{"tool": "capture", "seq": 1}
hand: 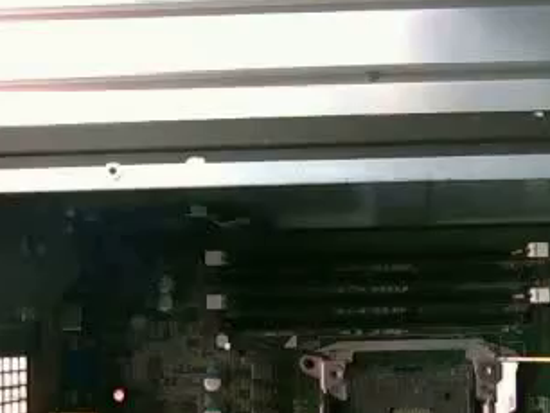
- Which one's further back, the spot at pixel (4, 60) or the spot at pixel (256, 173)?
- The more distant is the spot at pixel (4, 60).
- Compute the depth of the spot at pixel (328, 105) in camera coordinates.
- 0.376 meters, roughly.
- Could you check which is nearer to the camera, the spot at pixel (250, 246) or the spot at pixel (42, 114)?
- The spot at pixel (250, 246) is in front.
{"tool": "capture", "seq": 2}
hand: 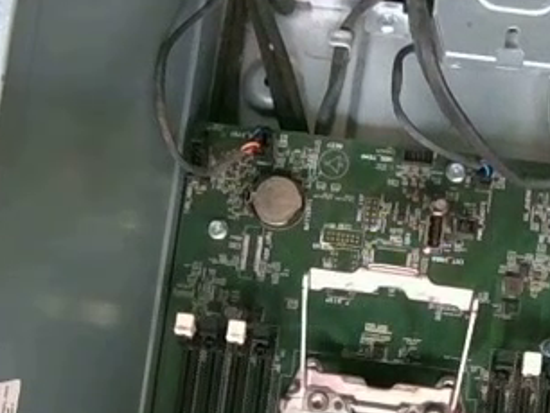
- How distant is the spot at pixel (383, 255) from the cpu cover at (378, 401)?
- 0.059 meters
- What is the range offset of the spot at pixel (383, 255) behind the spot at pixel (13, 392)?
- It's 0.091 meters farther away.
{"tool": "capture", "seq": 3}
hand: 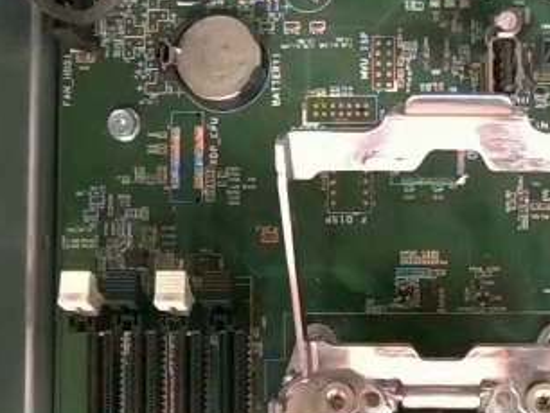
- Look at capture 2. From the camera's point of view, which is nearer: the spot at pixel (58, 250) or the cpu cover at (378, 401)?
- The spot at pixel (58, 250), by the look of it.
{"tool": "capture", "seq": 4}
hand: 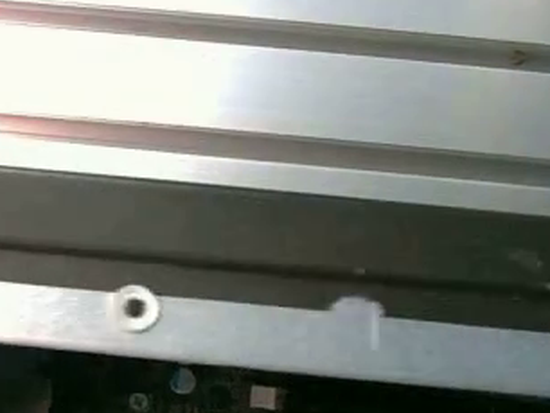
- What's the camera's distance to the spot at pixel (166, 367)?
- About 0.226 meters from the camera.
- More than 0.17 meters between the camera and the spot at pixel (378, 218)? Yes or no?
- No
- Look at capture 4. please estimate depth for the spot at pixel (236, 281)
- It's 0.075 meters away.
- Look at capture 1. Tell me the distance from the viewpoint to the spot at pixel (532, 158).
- 0.186 meters, roughly.
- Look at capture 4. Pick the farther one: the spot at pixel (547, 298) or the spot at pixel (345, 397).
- The spot at pixel (345, 397) is farther.
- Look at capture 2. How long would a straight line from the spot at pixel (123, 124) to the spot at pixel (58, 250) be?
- About 0.054 meters, straight-line.
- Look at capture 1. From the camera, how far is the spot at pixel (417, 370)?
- Its depth is about 0.322 meters.
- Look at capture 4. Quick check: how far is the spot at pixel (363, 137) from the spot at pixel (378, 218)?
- About 0.174 meters, straight-line.
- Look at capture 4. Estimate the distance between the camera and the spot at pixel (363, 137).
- The depth is 0.244 meters.
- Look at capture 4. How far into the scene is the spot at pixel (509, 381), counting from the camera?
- Maybe 0.070 meters.
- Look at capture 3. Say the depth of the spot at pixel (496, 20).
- 0.155 meters, roughly.
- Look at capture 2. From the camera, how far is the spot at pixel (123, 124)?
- Estimated at 0.249 meters.
